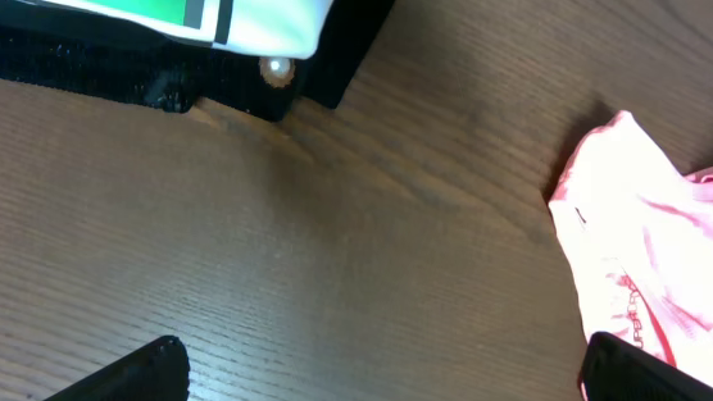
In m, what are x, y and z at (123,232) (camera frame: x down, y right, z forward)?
(0.019, -0.138, 0.253)

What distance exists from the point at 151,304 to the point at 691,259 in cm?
39.1

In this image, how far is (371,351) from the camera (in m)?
0.27

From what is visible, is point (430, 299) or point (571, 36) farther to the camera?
point (571, 36)

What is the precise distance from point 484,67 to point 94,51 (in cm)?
24.2

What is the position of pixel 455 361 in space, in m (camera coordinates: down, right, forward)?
(0.111, 0.069, 0.281)

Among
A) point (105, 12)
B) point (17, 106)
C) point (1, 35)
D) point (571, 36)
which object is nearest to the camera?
point (105, 12)

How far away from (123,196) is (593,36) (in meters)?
0.36

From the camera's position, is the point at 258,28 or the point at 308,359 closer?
the point at 258,28

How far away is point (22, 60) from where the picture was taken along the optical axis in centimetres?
22.0

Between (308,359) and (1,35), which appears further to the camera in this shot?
(308,359)

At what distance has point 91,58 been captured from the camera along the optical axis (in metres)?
0.22

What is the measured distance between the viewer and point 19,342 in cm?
24.0

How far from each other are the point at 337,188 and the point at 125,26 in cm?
14.3

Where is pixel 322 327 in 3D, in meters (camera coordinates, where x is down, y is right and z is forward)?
(0.082, -0.021, 0.268)

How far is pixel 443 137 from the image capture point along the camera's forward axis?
0.29 metres

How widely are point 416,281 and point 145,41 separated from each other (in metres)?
0.21

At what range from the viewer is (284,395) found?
10.28 inches

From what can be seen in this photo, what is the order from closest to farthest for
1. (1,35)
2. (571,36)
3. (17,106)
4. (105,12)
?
(105,12) < (1,35) < (17,106) < (571,36)

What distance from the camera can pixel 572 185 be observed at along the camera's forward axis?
0.965 feet

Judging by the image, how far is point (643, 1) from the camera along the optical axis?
0.33m

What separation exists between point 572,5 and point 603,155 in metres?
0.12

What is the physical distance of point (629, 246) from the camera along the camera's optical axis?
30.4 cm
